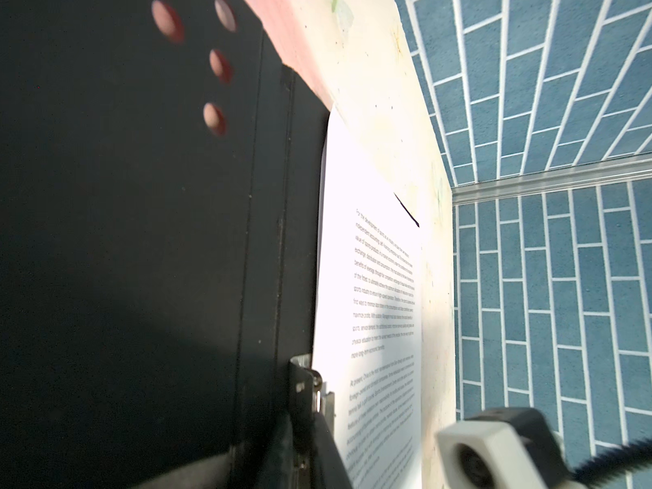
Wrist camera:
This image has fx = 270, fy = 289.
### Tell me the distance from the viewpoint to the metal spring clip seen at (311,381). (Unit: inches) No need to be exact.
Approx. 3 inches

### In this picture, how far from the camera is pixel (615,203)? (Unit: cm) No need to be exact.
Approx. 61 centimeters

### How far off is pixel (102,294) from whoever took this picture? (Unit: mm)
Approx. 48 millimeters

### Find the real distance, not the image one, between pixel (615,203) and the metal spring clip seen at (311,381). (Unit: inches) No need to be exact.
Approx. 31 inches

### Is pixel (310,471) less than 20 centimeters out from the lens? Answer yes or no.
Yes

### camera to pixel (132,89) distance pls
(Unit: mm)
Approx. 60 millimeters

